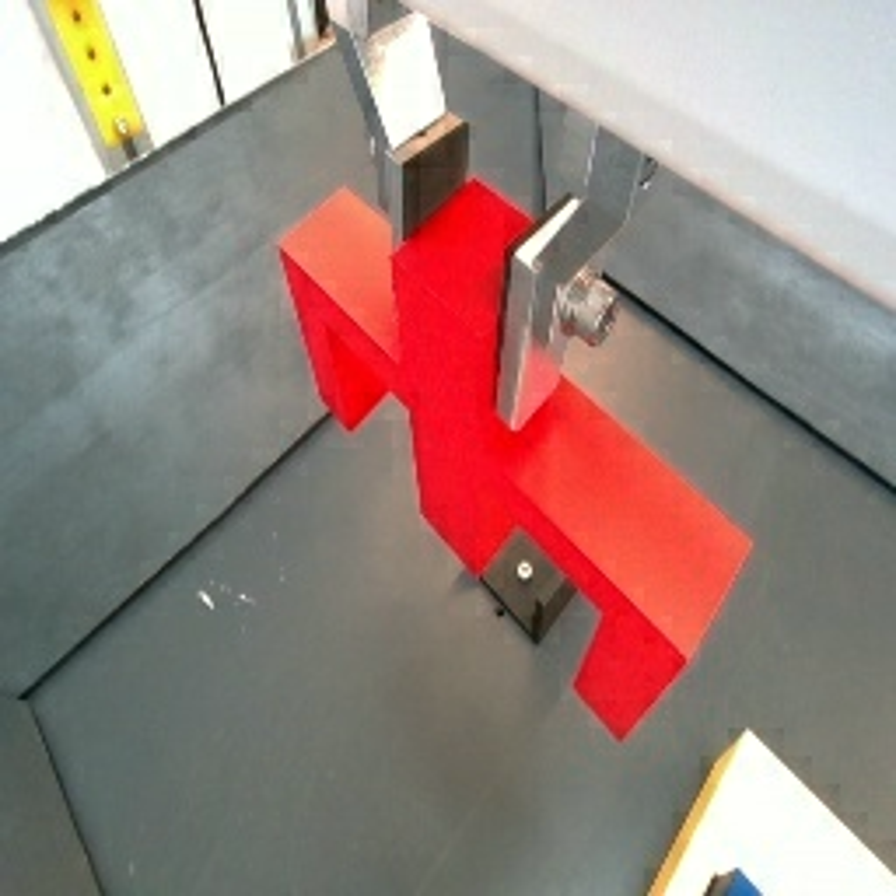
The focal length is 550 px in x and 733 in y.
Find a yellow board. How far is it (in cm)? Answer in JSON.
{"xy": [82, 29], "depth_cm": 45.0}
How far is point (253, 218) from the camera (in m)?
0.448
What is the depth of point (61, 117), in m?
0.497
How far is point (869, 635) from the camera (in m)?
0.370
